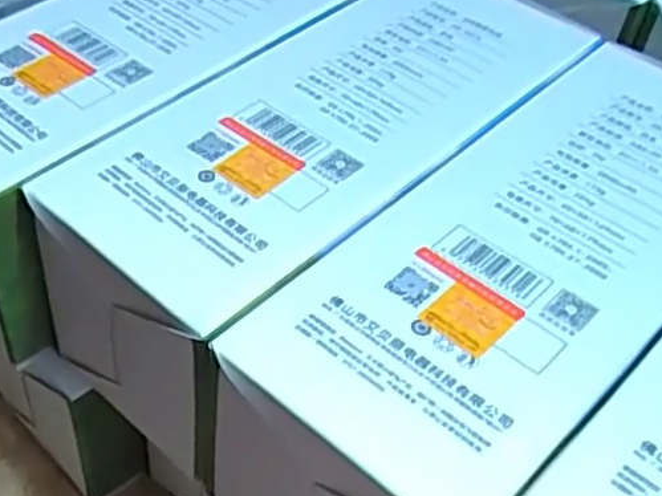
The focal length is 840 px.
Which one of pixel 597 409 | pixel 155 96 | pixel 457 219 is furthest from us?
pixel 155 96

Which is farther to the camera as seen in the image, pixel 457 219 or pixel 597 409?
pixel 457 219

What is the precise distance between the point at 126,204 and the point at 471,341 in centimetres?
9.0

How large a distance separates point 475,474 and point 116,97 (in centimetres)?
14.6

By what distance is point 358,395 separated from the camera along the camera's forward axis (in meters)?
0.178

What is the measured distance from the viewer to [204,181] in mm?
217

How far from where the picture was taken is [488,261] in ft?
0.687

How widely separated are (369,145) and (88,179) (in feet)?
0.255

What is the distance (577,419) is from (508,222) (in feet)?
0.198

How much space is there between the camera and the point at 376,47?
272 mm

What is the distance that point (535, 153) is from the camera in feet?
0.796

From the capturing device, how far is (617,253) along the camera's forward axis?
217mm

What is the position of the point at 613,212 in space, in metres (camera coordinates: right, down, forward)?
(0.072, -0.009, 0.227)

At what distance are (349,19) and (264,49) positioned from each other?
0.036m

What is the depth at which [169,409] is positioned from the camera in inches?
8.57

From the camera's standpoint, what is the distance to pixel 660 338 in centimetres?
19.6

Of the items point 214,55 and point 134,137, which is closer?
point 134,137

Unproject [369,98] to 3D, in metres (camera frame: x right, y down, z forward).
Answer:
(0.010, -0.043, 0.252)

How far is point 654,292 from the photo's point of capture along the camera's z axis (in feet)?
0.680

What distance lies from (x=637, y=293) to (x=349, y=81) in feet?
0.340

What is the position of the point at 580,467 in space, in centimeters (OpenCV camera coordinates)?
(4.9, 4.3, 17.0)

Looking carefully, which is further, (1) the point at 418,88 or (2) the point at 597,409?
(1) the point at 418,88

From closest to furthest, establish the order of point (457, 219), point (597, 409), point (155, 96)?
point (597, 409), point (457, 219), point (155, 96)
